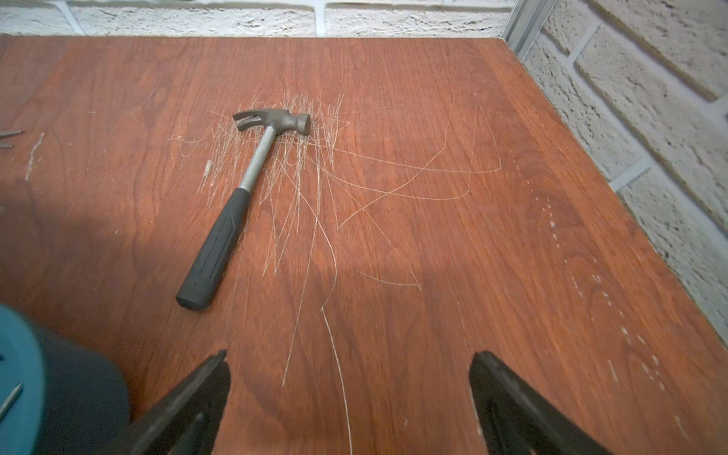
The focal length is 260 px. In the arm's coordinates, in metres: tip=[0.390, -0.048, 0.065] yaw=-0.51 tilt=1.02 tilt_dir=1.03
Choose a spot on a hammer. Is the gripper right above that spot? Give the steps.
Hammer: at (243, 192)
Where the gripper would land: (352, 377)
Offset right in the picture ≈ -0.076 m
Offset up in the picture ≈ 0.102 m
Picture right, in the arm's axes = (cos(yaw), sin(yaw)) = (cos(-0.51), sin(-0.51)) = (0.873, -0.488)
Picture up, in the arm's axes = (-sin(yaw), cos(yaw)) = (0.488, 0.873)
Move = offset right × picture right + offset up × picture up = -0.076 × (0.873, -0.488) + 0.102 × (0.488, 0.873) = (-0.017, 0.126) m
Target = tip + move = (0.390, -0.048) + (-0.017, 0.126) = (0.373, 0.078) m
Length of the move = √((-0.017)² + 0.126²) = 0.127 m
Lined up (within 0.02 m)? 0.127 ≥ 0.02, so no
